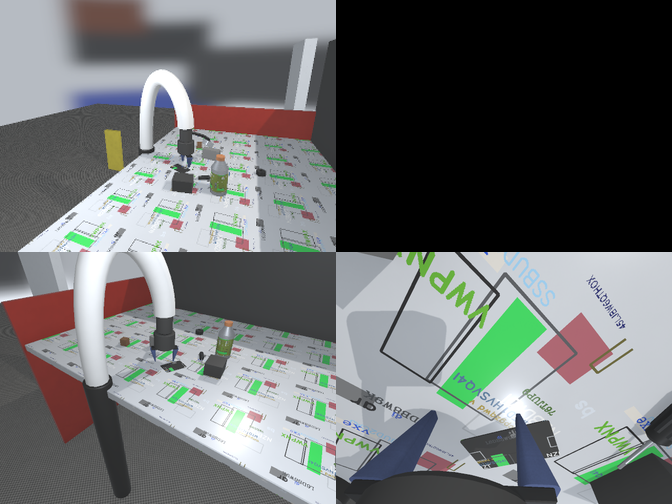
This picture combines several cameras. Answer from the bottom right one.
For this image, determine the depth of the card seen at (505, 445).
around 142 mm
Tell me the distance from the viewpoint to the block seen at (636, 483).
around 142 mm
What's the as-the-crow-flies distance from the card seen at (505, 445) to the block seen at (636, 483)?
around 131 mm
